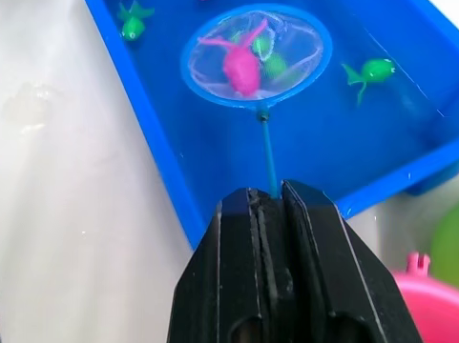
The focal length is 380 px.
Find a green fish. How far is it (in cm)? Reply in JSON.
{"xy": [376, 70], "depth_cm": 25.6}
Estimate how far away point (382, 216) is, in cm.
23.5
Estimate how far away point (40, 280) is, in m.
0.241
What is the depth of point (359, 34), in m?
0.281
